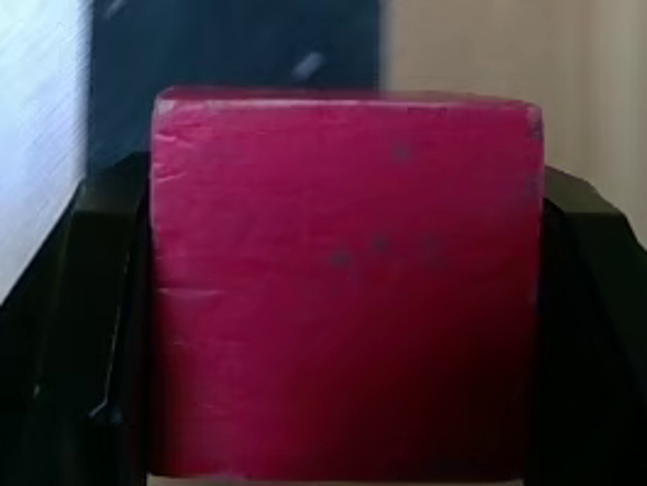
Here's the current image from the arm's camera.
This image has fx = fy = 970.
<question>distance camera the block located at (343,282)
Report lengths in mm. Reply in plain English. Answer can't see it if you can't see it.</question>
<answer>99 mm from the camera.</answer>
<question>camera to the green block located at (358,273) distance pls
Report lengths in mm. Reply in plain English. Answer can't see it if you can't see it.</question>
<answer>can't see it</answer>
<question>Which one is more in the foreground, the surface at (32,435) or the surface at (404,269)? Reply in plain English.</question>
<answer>The surface at (32,435) is closer to the camera.</answer>
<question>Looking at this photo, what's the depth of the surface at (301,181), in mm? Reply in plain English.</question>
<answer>98 mm.</answer>
